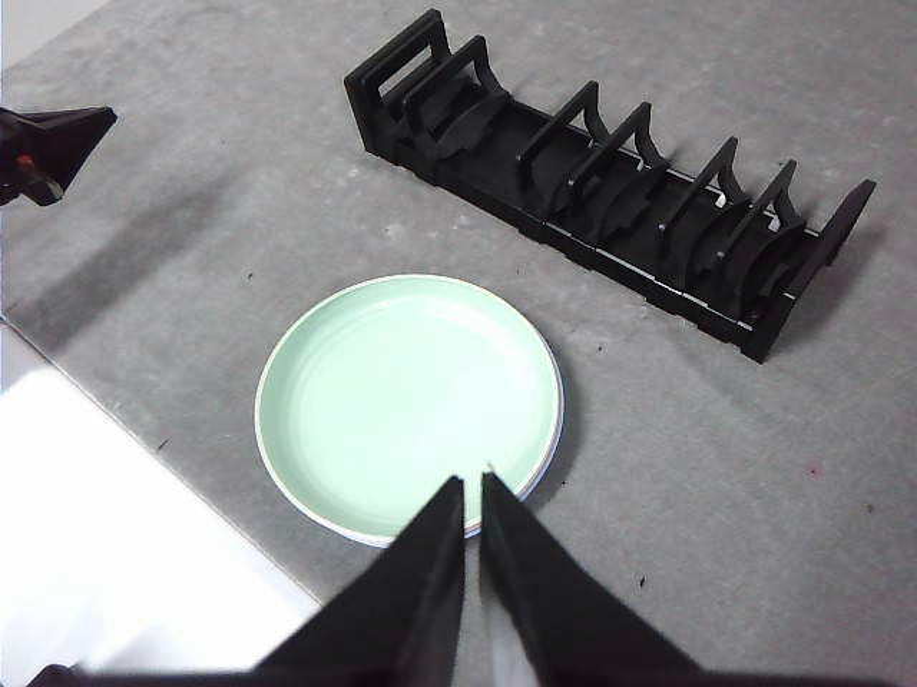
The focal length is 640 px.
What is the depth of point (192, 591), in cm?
41.9
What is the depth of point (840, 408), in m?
0.432
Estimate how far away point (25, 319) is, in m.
0.557
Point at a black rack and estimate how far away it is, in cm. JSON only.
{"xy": [727, 261], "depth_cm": 42.7}
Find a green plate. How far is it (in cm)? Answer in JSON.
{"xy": [411, 379], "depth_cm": 47.2}
